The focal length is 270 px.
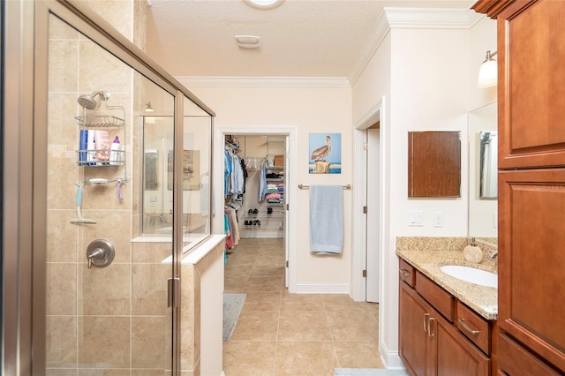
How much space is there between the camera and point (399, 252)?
1.96 metres

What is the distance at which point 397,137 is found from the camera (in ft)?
6.68

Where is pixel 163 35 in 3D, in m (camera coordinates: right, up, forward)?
(-1.06, 1.36, 2.40)

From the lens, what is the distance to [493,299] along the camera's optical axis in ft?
3.89

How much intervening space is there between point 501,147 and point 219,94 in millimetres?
3022

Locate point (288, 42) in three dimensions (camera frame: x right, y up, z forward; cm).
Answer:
(5, 134, 248)

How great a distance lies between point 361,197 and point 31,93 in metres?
3.01

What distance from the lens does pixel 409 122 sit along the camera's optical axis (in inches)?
79.7

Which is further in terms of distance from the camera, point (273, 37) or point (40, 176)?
point (273, 37)

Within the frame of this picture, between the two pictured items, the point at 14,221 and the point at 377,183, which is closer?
the point at 14,221

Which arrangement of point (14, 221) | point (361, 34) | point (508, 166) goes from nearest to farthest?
1. point (14, 221)
2. point (508, 166)
3. point (361, 34)

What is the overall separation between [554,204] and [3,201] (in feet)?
4.63

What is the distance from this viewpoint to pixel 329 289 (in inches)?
132

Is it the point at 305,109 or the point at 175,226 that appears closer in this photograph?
the point at 175,226

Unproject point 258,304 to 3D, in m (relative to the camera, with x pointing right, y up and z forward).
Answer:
(-0.28, -1.33, 3.06)

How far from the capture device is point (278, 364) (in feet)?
6.79

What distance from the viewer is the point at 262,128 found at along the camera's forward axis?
331 centimetres

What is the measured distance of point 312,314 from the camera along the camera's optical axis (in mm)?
2842

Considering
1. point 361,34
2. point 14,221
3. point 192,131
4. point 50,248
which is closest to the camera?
point 14,221

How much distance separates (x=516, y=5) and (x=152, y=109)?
166cm

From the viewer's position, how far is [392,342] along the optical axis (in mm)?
2035

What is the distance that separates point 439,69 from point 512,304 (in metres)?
1.76

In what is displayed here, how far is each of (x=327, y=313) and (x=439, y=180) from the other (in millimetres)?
1784
